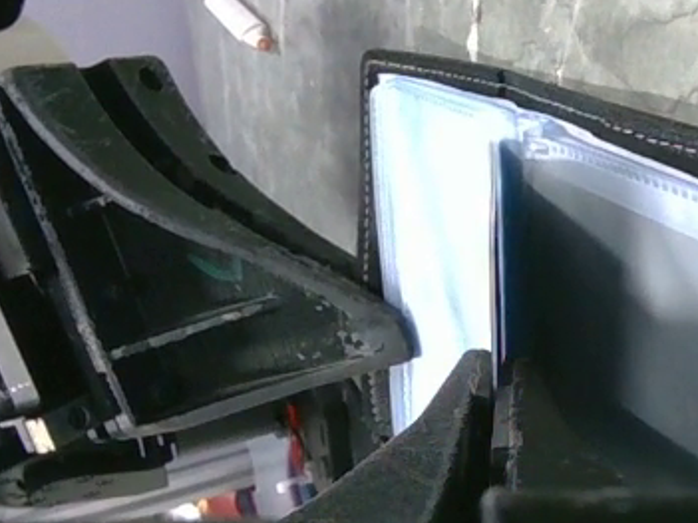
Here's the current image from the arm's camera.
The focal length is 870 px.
Which sits closer to the camera, the spot at pixel [6, 309] or the spot at pixel [611, 341], in this frame?
=> Should be the spot at pixel [611, 341].
Which sits closer to the camera, the spot at pixel [615, 24] or the spot at pixel [60, 223], in this frame?
=> Should be the spot at pixel [615, 24].
Which sits closer to the camera, the spot at pixel [136, 44] or the spot at pixel [231, 321], in this frame?
=> Should be the spot at pixel [231, 321].
Can you tell how far the spot at pixel [64, 436] is from the camera? In centimetres, please.
=> 24 cm or so.
Judging from the image, how far is the spot at pixel [6, 309] from the spot at pixel [64, 436]? In centimetres, please.
=> Around 4 cm, point to point.
